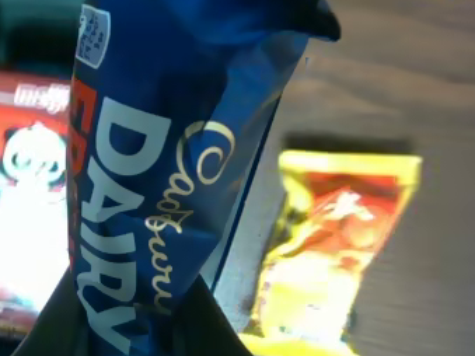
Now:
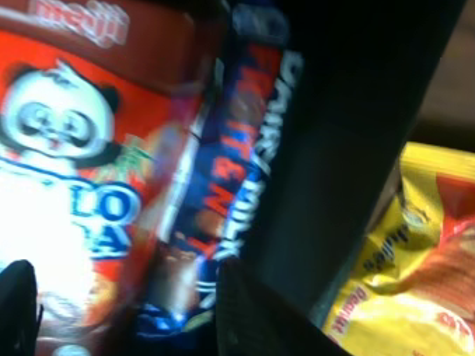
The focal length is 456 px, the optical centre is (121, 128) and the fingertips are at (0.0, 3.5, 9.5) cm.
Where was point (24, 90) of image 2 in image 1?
[16, 142]
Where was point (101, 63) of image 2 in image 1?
[60, 121]
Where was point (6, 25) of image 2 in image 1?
[3, 103]
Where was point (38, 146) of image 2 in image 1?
[26, 176]
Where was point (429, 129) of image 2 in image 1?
[298, 140]
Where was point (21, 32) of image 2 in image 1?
[13, 107]
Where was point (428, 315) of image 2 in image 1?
[316, 267]
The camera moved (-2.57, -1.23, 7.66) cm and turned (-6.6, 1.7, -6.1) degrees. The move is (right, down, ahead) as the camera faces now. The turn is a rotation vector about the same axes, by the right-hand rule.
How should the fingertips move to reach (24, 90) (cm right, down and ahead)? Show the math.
Same point in image 1: (16, 142)
Lens distortion: small
Corrected for the turn = (16, 142) rotated by (6.6, -1.7, 6.1) degrees = (3, 77)
Parallax in x = 3 - 24 = -21 px
Pixels from centre = 3 - 121 = -118 px
Depth = (focal length * move right - pixels from centre * move ahead) / parallax = (456 * (-2.57) - (-118) * 7.66) / (-21) = (-1171.92 - (-903.88)) / (-21) = -268.04 / (-21) = 12.8 cm
Right of the camera = (x - centre x) * depth / focal length = (24 - 121) * 12.8 / 456 = -2.7 cm
Down from the camera = (y - centre y) * depth / focal length = (90 - 128) * 12.8 / 456 = -1.1 cm
From the fingertips = (right, down, depth) - fingertips = (-2.7, -1.1, 12.8) - (0.0, 3.5, 9.5) = (-2.7, -4.6, 3.3) cm
Between the fingers? no
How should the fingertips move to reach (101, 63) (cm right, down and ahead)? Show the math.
Same point in image 1: (60, 121)
Lens distortion: small
Corrected for the turn = (60, 121) rotated by (6.6, -1.7, 6.1) degrees = (49, 61)
Parallax in x = 49 - 101 = -52 px
Pixels from centre = 49 - 121 = -72 px
Depth = (focal length * move right - pixels from centre * move ahead) / parallax = (456 * (-2.57) - (-72) * 7.66) / (-52) = (-1171.92 - (-551.52)) / (-52) = -620.4 / (-52) = 11.9 cm
Right of the camera = (x - centre x) * depth / focal length = (101 - 121) * 11.9 / 456 = -0.5 cm
Down from the camera = (y - centre y) * depth / focal length = (63 - 128) * 11.9 / 456 = -1.7 cm
From the fingertips = (right, down, depth) - fingertips = (-0.5, -1.7, 11.9) - (0.0, 3.5, 9.5) = (-0.5, -5.2, 2.4) cm
Between the fingers? no
